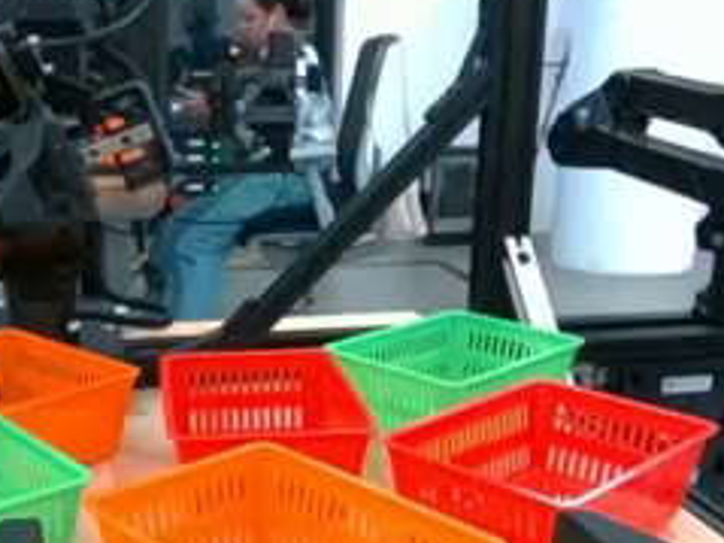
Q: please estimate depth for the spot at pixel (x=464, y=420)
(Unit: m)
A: Relative to the camera, the spot at pixel (x=464, y=420) sits at a depth of 0.573 meters.
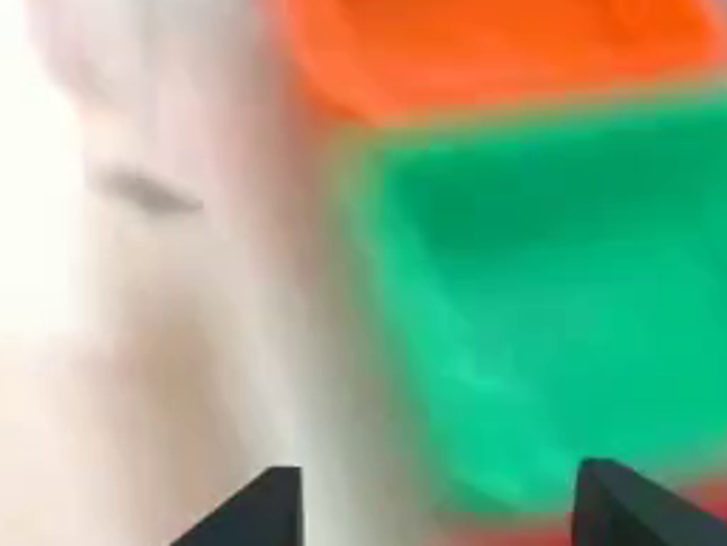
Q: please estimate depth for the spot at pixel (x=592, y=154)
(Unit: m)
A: Relative to the camera, the spot at pixel (x=592, y=154) sits at a depth of 0.319 meters.
